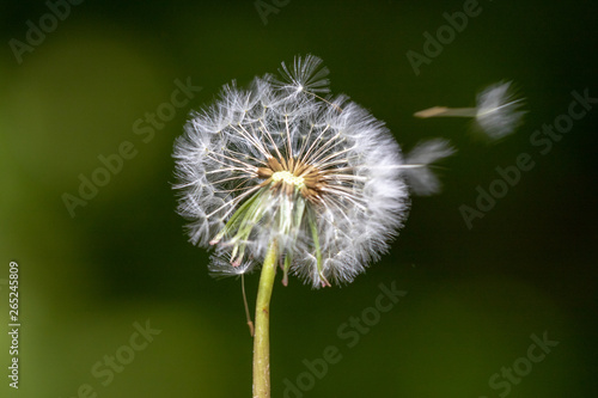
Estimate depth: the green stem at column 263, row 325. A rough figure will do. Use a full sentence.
The z-distance from the camera to the green stem at column 263, row 325 is 15 cm.
